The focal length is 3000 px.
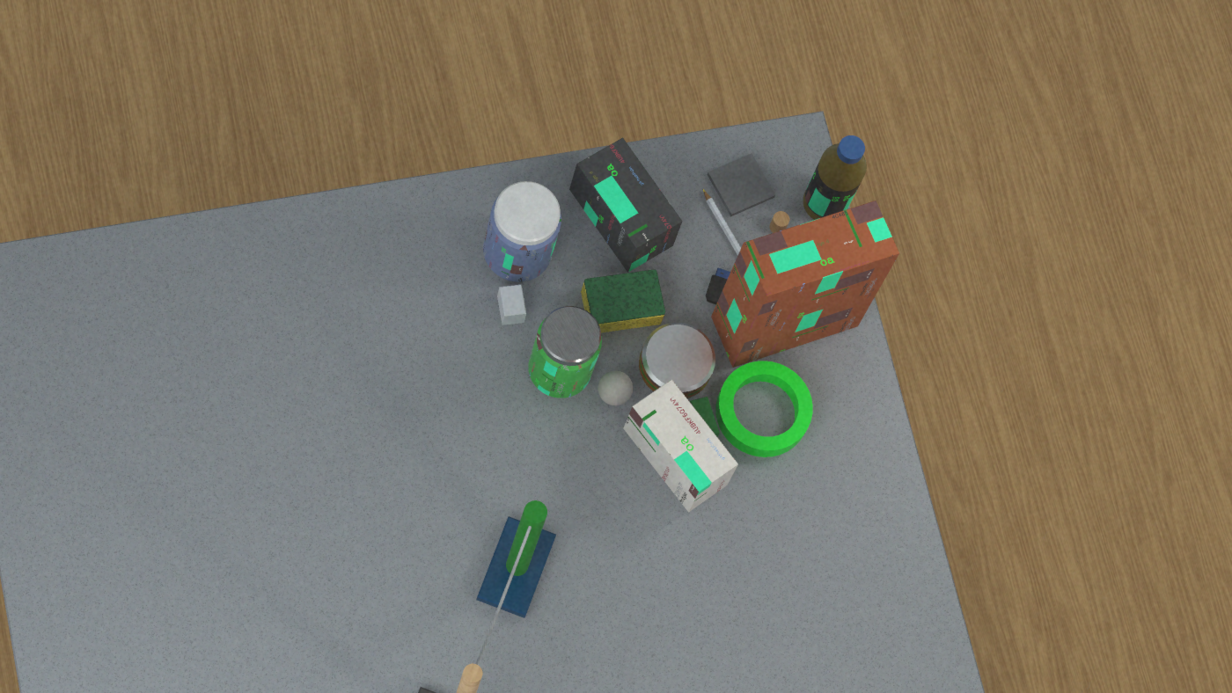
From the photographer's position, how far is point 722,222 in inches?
138.51

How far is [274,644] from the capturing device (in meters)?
3.277

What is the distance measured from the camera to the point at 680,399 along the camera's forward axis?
335.8cm

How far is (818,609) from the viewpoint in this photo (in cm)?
337.3

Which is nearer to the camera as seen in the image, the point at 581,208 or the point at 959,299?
the point at 581,208

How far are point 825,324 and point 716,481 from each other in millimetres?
240

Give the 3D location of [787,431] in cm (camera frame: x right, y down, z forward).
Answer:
(19.5, 9.7, 341.8)

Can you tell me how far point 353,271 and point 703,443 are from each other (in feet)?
1.496

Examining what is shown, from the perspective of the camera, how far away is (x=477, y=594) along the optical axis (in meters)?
3.327

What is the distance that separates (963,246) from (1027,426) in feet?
0.936

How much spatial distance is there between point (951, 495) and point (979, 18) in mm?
756

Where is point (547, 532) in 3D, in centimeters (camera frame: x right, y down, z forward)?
(-7.6, 20.8, 334.7)

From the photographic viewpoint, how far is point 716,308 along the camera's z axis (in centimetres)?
344.9

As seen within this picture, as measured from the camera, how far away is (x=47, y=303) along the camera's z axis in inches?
133.15

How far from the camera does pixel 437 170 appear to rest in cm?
427.9
